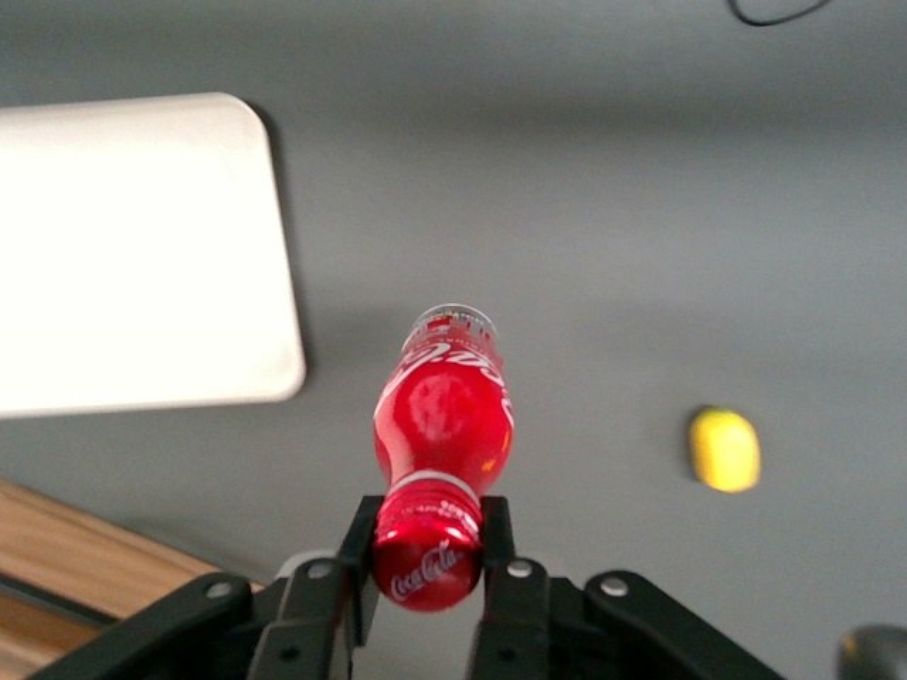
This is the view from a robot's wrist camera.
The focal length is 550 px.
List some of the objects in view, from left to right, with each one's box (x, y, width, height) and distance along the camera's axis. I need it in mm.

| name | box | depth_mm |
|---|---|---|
| white tray | [0, 94, 305, 324] | 484 |
| wooden board | [0, 480, 218, 200] | 520 |
| yellow block | [689, 407, 72, 86] | 490 |

